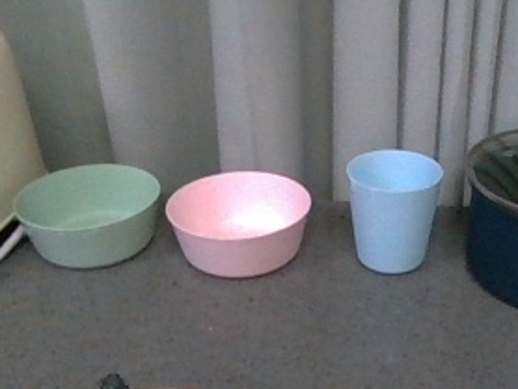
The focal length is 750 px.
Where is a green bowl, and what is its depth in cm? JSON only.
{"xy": [90, 203], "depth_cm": 65.2}
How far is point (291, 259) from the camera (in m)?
0.612
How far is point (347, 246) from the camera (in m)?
0.633
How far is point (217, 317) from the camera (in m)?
0.544
